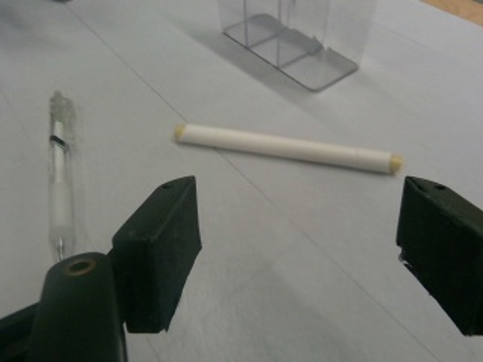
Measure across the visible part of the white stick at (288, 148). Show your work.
Physical size ~ 14.5 cm
Edge pixels: (175, 132), (400, 164)
Size in the image = sqrt((400 - 175)**2 + (164 - 132)**2) = 227 px
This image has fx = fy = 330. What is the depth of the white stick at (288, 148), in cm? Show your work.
Distance from the camera = focal length * physical size / size in the image = 330 * 14.5 / 227 = 21.1 cm
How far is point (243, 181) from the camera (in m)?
0.20
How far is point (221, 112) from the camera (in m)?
0.24
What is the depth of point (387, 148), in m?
0.22
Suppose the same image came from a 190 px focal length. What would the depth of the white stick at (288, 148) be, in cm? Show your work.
Distance from the camera = focal length * physical size / size in the image = 190 * 14.5 / 227 = 12.1 cm
